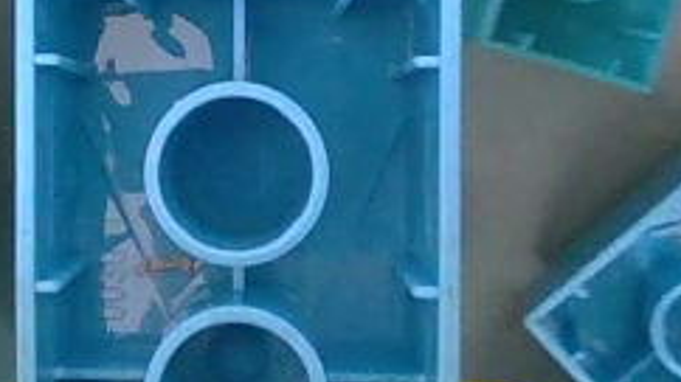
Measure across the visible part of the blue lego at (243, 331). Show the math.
Real size ≈ 3.1 cm
Edges: (18, 331), (457, 331)
Size in pixels = 457 − 18 = 439 px
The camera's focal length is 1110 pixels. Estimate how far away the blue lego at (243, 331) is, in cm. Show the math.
Depth = focal length × real size / size in pixels = 1110 × 3.1 / 439 = 7.8 cm
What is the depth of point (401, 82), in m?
0.09
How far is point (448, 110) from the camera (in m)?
0.08
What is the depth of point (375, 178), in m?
0.09
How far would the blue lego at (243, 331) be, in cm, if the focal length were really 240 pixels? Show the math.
Depth = focal length × real size / size in pixels = 240 × 3.1 / 439 = 1.7 cm
